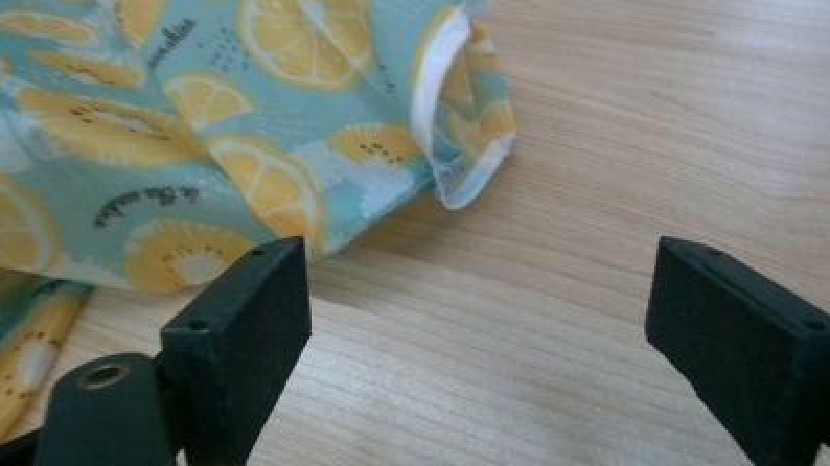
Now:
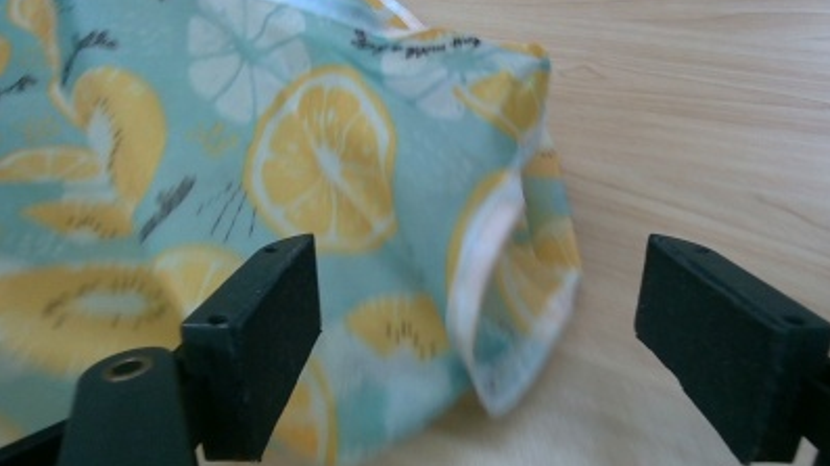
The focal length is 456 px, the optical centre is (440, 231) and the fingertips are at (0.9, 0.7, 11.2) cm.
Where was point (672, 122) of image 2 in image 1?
[591, 40]
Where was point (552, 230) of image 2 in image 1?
[494, 107]
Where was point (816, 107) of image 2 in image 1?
[699, 33]
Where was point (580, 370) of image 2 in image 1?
[515, 206]
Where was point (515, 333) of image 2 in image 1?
[465, 157]
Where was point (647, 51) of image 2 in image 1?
out of view
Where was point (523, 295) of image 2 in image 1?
[471, 140]
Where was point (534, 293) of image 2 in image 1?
[480, 138]
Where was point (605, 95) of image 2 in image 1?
[539, 20]
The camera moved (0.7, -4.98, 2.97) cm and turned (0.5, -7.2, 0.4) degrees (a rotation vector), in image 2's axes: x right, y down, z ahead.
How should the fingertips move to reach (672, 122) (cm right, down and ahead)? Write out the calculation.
In image 1: (591, 40)
Lens distortion: small
Corrected for the turn = (591, 40) rotated by (-0.5, 7.2, -0.4) degrees = (656, 34)
Shift in y = 34 - 122 = -88 px
Pixels from centre = 34 - 231 = -197 px
Depth = (focal length * move down - pixels from centre * move ahead) / shift = (456 * (-4.98) - (-197) * 2.97) / (-88) = (-2270.88 - (-585.09)) / (-88) = -1685.79 / (-88) = 19.2 cm
Right of the camera = (x - centre x) * depth / focal length = (672 - 440) * 19.2 / 456 = 9.8 cm
Down from the camera = (y - centre y) * depth / focal length = (122 - 231) * 19.2 / 456 = -4.6 cm
Offset = (right, down, depth) - fingertips = (9.8, -4.6, 19.2) - (0.9, 0.7, 11.2) = (8.9, -5.3, 8.0) cm
Between the fingers? no
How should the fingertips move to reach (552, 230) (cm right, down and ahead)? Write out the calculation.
In image 1: (494, 107)
Lens distortion: small
Corrected for the turn = (494, 107) rotated by (-0.5, 7.2, -0.4) degrees = (552, 108)
Shift in y = 108 - 230 = -122 px
Pixels from centre = 108 - 231 = -123 px
Depth = (focal length * move down - pixels from centre * move ahead) / shift = (456 * (-4.98) - (-123) * 2.97) / (-122) = (-2270.88 - (-365.31)) / (-122) = -1905.57 / (-122) = 15.6 cm
Right of the camera = (x - centre x) * depth / focal length = (552 - 440) * 15.6 / 456 = 3.8 cm
Down from the camera = (y - centre y) * depth / focal length = (230 - 231) * 15.6 / 456 = 0.0 cm
Offset = (right, down, depth) - fingertips = (3.8, 0.0, 15.6) - (0.9, 0.7, 11.2) = (2.9, -0.7, 4.4) cm
Between the fingers? no
